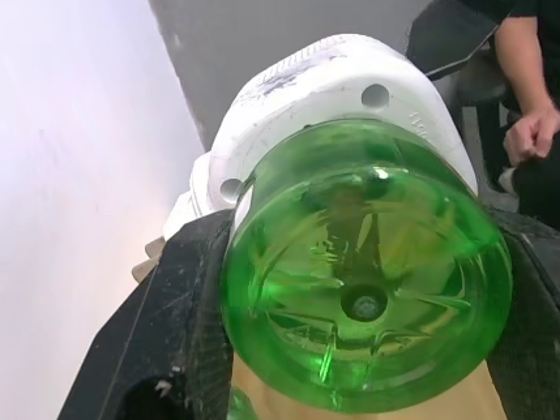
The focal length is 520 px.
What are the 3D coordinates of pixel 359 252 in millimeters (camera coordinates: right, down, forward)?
(12, 6, 75)

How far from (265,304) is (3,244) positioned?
1.004 feet

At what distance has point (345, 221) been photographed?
73 mm

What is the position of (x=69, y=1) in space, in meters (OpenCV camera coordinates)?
(-0.199, -0.197, 0.488)

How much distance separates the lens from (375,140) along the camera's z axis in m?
0.08

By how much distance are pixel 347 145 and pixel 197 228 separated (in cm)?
2.8

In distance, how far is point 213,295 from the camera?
0.08 m

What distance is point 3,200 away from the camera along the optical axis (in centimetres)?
34.1

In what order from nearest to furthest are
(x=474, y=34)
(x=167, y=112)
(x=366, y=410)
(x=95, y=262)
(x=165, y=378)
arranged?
(x=165, y=378) → (x=366, y=410) → (x=474, y=34) → (x=95, y=262) → (x=167, y=112)

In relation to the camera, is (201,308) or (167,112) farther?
(167,112)

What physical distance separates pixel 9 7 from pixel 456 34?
349 millimetres

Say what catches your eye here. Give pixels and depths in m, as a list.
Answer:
- green liquid bottle (363,274): 0.076 m

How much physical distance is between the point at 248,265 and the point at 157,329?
16mm

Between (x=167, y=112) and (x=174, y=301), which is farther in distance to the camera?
(x=167, y=112)

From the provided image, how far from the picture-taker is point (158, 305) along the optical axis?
6.8 cm

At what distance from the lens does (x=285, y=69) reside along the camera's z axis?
0.372 feet

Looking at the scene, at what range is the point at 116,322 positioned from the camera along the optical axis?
0.07 metres

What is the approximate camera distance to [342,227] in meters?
0.07
